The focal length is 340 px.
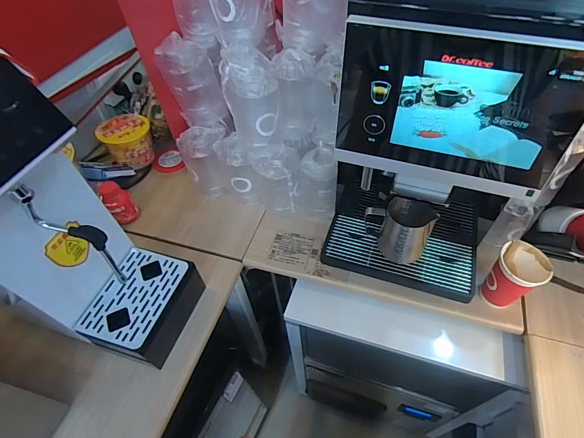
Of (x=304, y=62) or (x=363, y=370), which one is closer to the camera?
(x=304, y=62)

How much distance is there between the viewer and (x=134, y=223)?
0.862 meters

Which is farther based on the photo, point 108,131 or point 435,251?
point 108,131

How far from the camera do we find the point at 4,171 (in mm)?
398

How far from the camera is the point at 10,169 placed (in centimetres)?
39.8

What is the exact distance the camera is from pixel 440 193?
50.5 cm

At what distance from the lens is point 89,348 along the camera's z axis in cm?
66.5

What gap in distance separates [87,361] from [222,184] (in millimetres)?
479

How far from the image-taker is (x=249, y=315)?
102.3cm

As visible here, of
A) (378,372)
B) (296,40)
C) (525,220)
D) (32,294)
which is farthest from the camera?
(378,372)

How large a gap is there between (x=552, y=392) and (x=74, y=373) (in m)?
0.865

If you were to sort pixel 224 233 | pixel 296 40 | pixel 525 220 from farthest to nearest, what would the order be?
pixel 224 233 → pixel 296 40 → pixel 525 220

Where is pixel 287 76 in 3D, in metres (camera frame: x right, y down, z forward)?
(-0.007, -0.289, 0.691)

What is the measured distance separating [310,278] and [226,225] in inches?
10.38

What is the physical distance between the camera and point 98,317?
0.610 metres

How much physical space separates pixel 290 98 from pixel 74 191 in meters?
0.453

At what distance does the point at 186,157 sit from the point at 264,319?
72.5cm

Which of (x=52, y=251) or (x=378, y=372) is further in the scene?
(x=378, y=372)

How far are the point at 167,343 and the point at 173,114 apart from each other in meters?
0.534

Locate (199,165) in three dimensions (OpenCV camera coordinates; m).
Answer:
(-0.227, -0.131, 0.854)

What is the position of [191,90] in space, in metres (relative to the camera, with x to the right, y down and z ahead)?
(-0.228, -0.295, 0.792)

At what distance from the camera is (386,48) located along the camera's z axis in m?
0.798

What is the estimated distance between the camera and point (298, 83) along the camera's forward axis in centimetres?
73.3
